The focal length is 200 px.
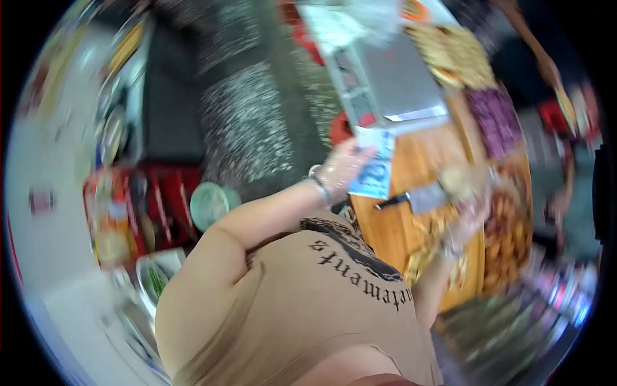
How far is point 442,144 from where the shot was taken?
0.548m

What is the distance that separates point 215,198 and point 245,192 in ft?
1.042

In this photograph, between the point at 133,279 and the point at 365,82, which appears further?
the point at 133,279

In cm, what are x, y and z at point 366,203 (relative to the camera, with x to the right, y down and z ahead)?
(18.6, 2.1, 61.5)

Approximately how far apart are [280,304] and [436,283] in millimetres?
361

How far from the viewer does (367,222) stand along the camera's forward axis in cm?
62.8

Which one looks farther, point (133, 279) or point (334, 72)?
point (133, 279)

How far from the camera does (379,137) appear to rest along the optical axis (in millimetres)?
316

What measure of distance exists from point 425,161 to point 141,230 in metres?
1.361

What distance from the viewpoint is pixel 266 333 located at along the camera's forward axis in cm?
13.1

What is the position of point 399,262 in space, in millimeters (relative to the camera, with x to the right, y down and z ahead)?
(325, 234, 627)

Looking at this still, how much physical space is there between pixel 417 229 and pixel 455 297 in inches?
14.95

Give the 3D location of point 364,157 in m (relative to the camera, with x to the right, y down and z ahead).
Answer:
(0.097, -0.066, 0.324)

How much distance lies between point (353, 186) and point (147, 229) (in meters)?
1.108

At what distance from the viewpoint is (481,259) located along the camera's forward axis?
1.783ft

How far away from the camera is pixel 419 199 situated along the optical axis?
1.915 feet

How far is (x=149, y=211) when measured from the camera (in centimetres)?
92.9

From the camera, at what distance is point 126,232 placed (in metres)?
0.718

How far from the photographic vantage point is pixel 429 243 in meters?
0.595

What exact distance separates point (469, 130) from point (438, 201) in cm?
30.2
